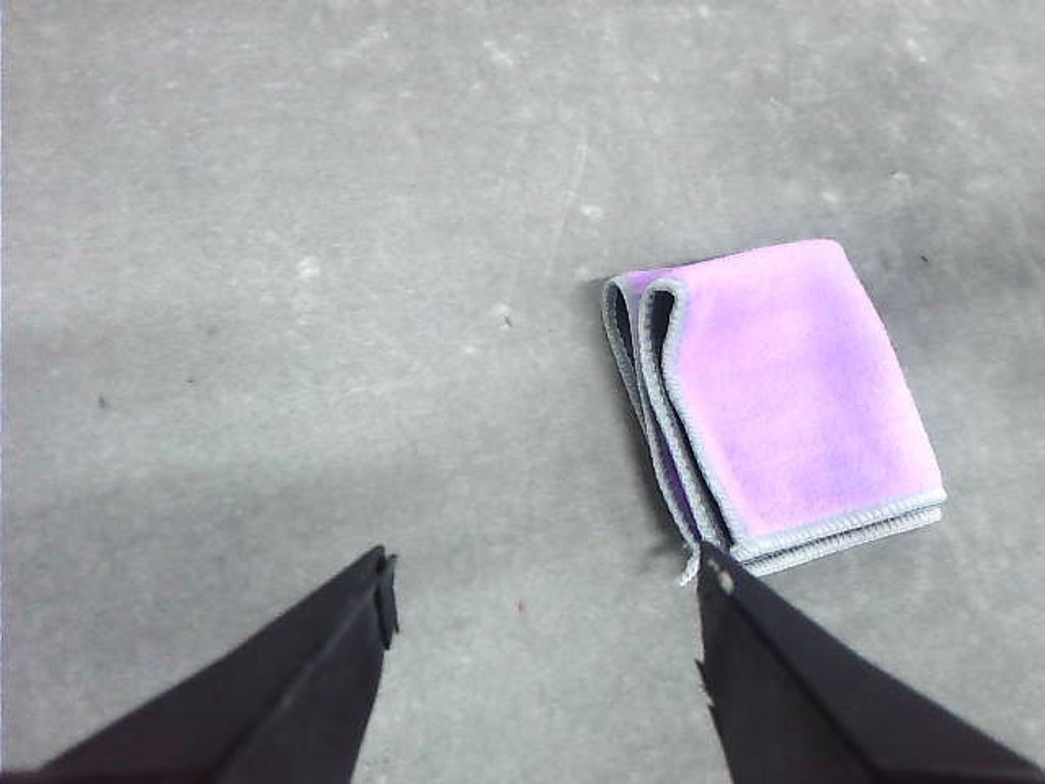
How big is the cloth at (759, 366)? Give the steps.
Physical span: about 12.9 cm
Edges: (722, 259), (825, 553)
Apparent span = sqrt((825 - 722)^2 + (553 - 259)^2) = 312 px
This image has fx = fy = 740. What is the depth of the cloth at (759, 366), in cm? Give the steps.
Distance = focal length * physical span / apparent span = 740 * 12.9 / 312 = 30.6 cm
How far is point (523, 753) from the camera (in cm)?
24.9
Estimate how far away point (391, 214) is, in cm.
31.0
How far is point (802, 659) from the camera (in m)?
0.090
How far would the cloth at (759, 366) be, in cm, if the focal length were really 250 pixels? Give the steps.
Distance = focal length * physical span / apparent span = 250 * 12.9 / 312 = 10.3 cm
